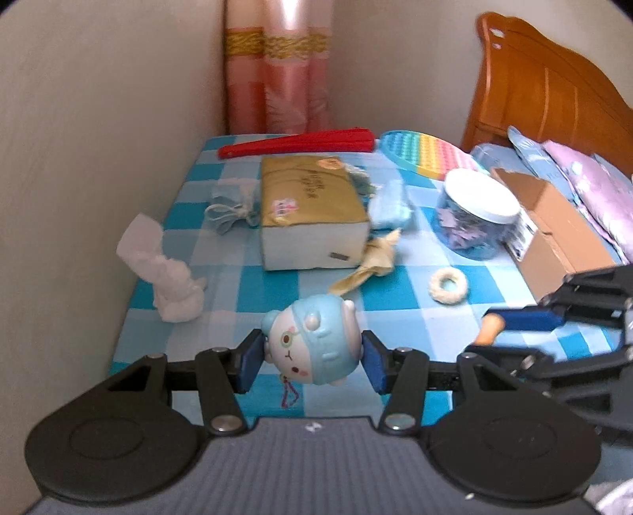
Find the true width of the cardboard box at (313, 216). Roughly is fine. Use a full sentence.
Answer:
A gripper closing on the cardboard box at (313, 216) needs an opening of about 9 centimetres.
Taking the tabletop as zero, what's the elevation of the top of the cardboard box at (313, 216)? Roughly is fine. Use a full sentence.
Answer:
Measured up from the tabletop, the highest point of the cardboard box at (313, 216) is at 6 centimetres.
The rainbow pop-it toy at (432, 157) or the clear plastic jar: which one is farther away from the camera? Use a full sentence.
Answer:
Ranking the rainbow pop-it toy at (432, 157) and the clear plastic jar by depth, the farther comes out as the rainbow pop-it toy.
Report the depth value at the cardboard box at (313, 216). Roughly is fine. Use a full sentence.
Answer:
From where the picture was taken, the cardboard box at (313, 216) is about 25 centimetres away.
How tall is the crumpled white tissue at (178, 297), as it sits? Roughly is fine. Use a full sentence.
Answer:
In this pose, the height of the crumpled white tissue at (178, 297) is 8 centimetres.
